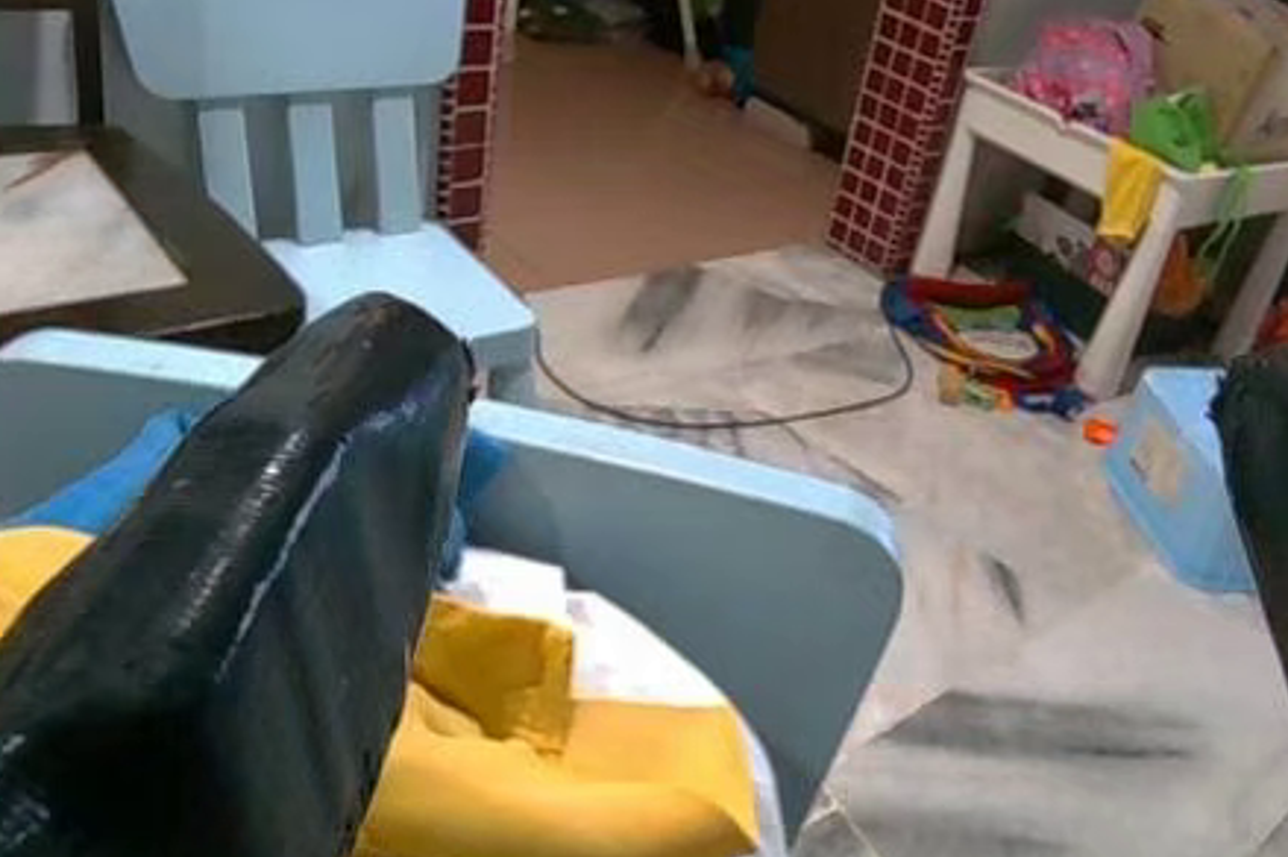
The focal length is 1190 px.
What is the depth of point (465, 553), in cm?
39.7
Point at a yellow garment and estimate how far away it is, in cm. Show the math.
Position in the image: (1128, 165)
Endpoints: (1122, 242), (1138, 147)
Size in pixels = sqrt((1138 - 1122)^2 + (242 - 147)^2) = 96 px
Actual size: about 14.3 cm
Depth = focal length * actual size / size in pixels = 1190 * 14.3 / 96 = 177.3 cm
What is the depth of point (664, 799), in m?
0.290
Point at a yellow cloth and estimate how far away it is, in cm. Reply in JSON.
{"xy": [535, 808], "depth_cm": 26.7}
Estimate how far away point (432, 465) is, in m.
0.092
